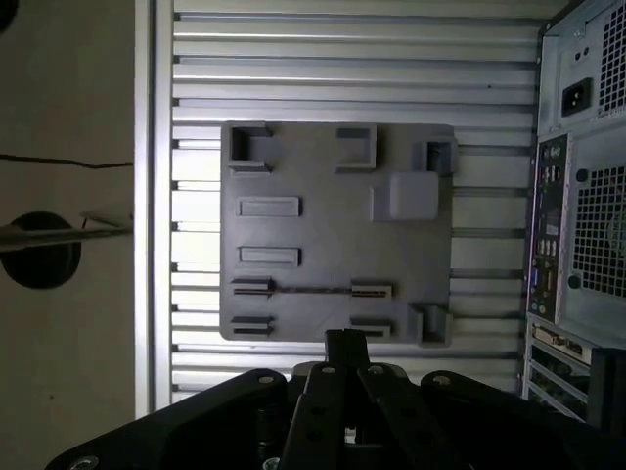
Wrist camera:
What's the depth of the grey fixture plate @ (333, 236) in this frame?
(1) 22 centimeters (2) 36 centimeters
(2) 36 centimeters
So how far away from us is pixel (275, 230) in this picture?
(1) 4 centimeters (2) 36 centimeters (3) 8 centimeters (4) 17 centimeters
(2) 36 centimeters
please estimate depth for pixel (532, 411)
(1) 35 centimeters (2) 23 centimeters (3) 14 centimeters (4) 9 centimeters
(4) 9 centimeters
